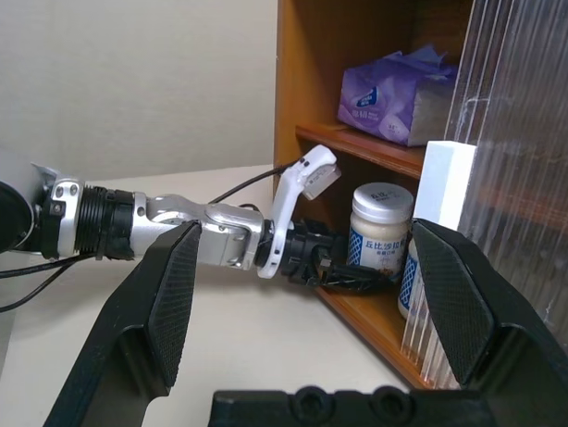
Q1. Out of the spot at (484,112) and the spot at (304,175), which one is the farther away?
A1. the spot at (304,175)

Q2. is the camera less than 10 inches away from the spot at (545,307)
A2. yes

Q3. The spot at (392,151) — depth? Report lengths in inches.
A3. approx. 12.2 inches

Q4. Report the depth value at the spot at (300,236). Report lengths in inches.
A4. approx. 13.2 inches

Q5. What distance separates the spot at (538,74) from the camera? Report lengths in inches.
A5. approx. 6.9 inches

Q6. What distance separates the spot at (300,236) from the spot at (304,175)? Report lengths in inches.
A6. approx. 2.3 inches

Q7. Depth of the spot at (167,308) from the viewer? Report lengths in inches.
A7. approx. 3.1 inches

